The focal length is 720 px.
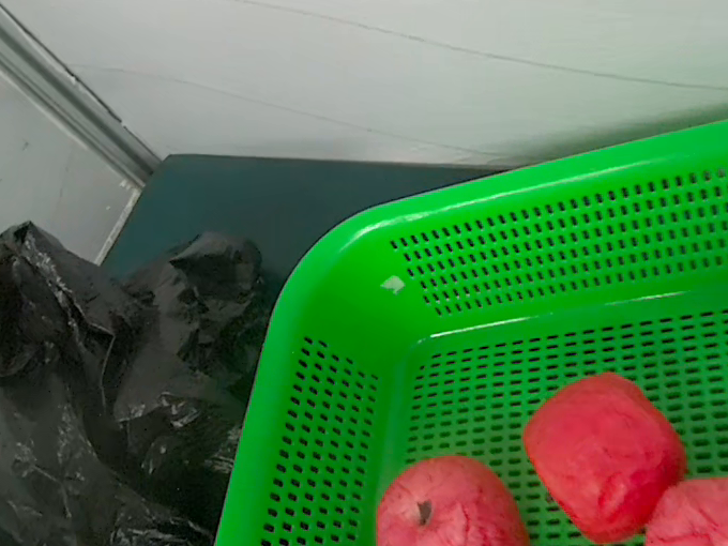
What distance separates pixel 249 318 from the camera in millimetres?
507

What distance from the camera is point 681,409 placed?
0.388 metres

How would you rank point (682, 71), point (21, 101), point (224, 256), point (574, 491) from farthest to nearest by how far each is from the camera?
point (21, 101) > point (224, 256) > point (682, 71) > point (574, 491)

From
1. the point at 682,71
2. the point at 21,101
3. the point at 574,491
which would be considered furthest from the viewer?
the point at 21,101

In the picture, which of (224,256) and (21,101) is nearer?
(224,256)

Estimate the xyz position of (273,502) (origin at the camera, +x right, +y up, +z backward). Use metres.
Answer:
(-0.044, -0.107, -0.374)

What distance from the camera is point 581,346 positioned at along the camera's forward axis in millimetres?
432

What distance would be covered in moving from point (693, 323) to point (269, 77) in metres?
0.357

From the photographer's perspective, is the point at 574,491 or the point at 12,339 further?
the point at 12,339

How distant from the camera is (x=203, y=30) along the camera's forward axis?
1.822ft

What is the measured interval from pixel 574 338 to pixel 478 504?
0.426 feet

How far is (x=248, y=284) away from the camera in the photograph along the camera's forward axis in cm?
52.8

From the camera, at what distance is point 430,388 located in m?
0.462

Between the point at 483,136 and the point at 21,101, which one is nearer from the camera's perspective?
the point at 483,136

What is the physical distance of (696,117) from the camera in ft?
1.401

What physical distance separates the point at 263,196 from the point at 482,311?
0.272m

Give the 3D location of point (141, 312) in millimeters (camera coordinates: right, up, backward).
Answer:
(-133, -21, -454)

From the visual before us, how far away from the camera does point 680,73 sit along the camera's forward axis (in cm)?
40.7

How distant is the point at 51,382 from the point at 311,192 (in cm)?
27.0

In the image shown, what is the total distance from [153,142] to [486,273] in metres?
0.433

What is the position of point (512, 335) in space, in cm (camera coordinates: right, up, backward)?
(9.7, -3.7, -45.8)

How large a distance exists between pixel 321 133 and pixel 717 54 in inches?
12.70

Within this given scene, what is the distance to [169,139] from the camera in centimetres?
72.7
